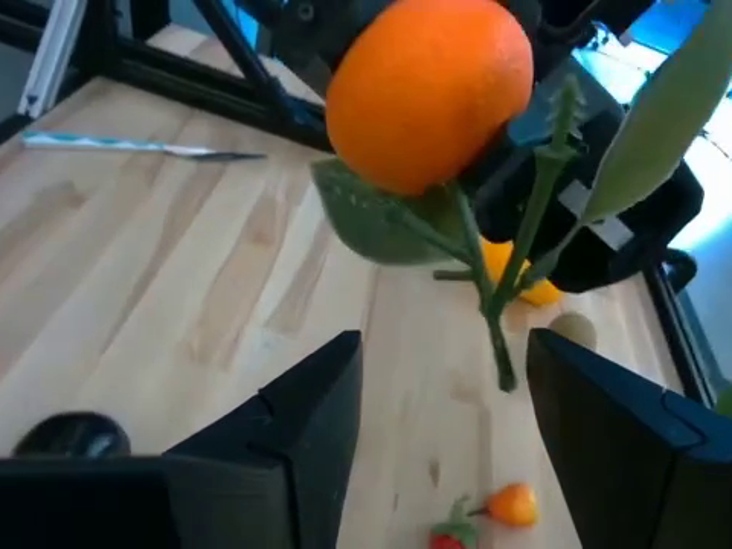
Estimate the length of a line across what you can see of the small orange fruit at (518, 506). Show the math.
Actual span ~ 3.6 cm
Endpoints: (492, 493), (538, 516)
Span in pixels = sqrt((538 - 492)**2 + (516 - 493)**2) = 51 px
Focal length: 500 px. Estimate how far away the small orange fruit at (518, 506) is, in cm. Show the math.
Depth = focal length * actual span / span in pixels = 500 * 3.6 / 51 = 35.3 cm
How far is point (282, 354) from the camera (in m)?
0.41
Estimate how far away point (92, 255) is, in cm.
41.1
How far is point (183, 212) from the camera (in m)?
0.48
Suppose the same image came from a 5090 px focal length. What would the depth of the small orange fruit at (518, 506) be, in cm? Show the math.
Depth = focal length * actual span / span in pixels = 5090 * 3.6 / 51 = 359.3 cm
